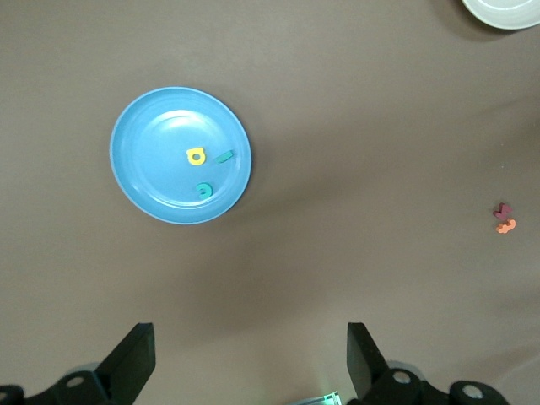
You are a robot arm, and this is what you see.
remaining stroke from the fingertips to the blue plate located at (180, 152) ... 0.327 meters.
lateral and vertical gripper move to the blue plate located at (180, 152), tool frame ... Left by 0.125 meters; up by 0.113 meters.
